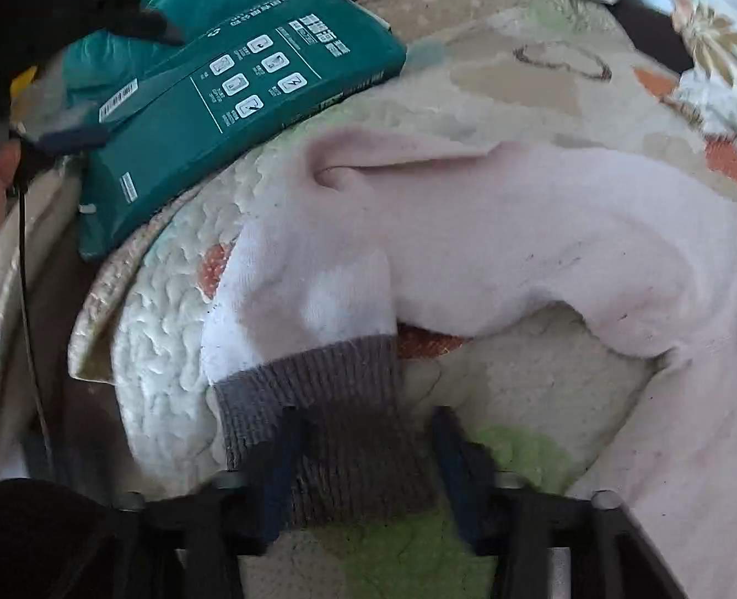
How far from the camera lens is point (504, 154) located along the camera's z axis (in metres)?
0.178

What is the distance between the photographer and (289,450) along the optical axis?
92 millimetres

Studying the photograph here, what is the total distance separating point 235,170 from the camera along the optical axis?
237 millimetres

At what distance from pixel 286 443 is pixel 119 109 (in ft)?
1.173

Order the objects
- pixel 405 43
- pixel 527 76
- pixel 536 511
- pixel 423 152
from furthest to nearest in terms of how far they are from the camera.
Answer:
pixel 405 43
pixel 527 76
pixel 423 152
pixel 536 511

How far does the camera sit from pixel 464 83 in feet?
0.783

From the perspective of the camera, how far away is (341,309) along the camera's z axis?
5.33 inches

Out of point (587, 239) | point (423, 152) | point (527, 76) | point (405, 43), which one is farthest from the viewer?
point (405, 43)

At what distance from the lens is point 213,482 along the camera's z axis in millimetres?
71

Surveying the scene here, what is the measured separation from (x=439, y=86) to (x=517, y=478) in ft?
0.926

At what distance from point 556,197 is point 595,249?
39 millimetres

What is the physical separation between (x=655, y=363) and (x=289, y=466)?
155mm

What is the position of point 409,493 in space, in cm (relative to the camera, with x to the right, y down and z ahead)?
(1.5, 6.8, 10.4)

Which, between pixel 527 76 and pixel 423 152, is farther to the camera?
pixel 527 76

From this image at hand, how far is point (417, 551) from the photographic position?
0.303 ft

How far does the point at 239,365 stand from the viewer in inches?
5.38

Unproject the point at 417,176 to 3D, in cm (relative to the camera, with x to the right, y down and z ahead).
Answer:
(2.6, -6.6, 17.1)

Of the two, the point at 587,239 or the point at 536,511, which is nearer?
the point at 536,511

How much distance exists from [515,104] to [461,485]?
25.8 cm

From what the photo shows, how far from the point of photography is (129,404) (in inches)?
6.62

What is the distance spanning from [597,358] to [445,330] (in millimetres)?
67

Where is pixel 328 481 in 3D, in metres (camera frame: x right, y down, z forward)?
(-0.015, 0.066, 0.111)

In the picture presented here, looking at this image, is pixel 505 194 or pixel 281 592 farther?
pixel 505 194
